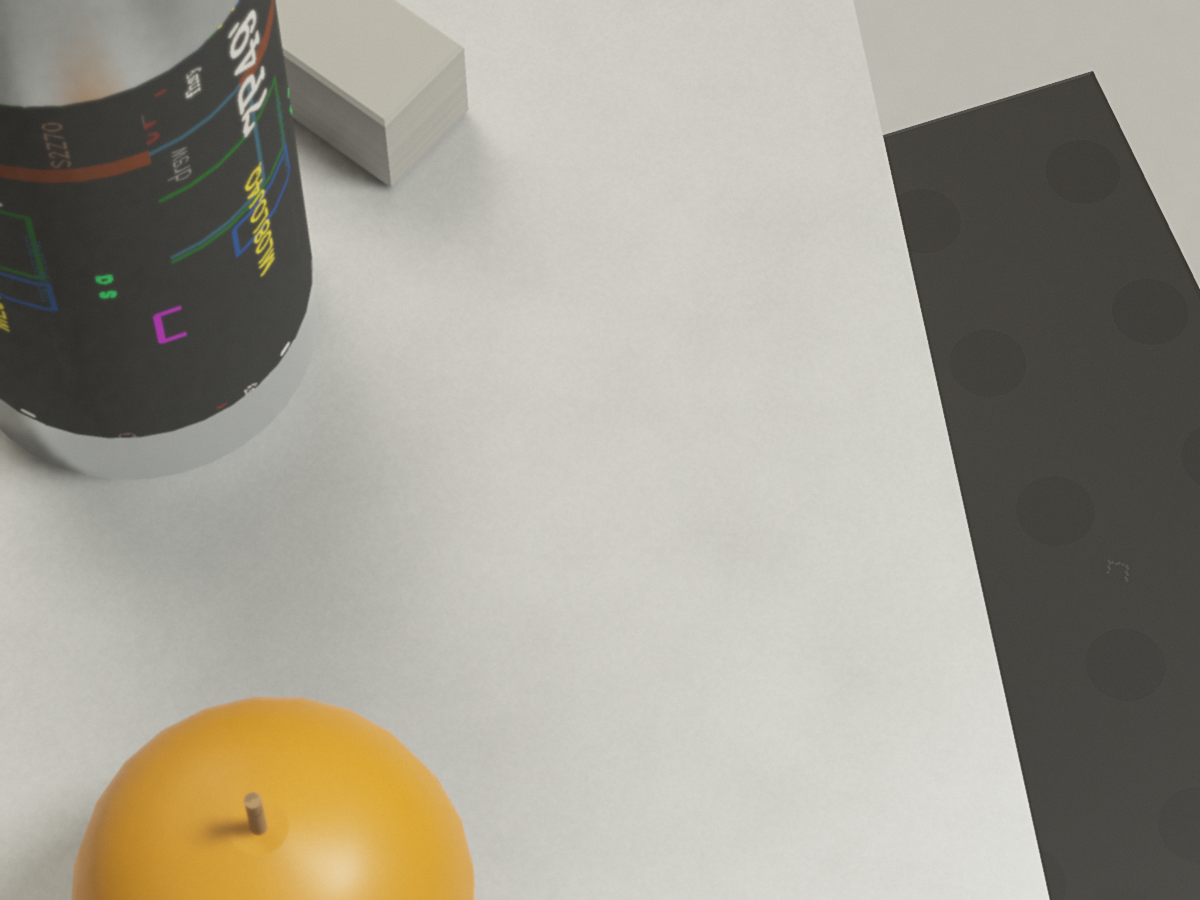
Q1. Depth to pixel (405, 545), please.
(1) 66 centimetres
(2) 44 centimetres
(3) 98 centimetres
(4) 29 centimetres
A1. 1

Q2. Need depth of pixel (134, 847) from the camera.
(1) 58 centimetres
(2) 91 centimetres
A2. 1

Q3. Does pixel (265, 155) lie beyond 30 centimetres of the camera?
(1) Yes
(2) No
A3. 1

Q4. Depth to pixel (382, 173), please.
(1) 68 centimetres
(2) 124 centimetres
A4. 1

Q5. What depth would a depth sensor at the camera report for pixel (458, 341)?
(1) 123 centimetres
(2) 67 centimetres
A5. 2

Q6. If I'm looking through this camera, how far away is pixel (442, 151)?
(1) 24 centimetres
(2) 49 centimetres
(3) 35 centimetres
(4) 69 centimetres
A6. 4

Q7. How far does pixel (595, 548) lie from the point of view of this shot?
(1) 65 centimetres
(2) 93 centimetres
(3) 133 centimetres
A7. 1

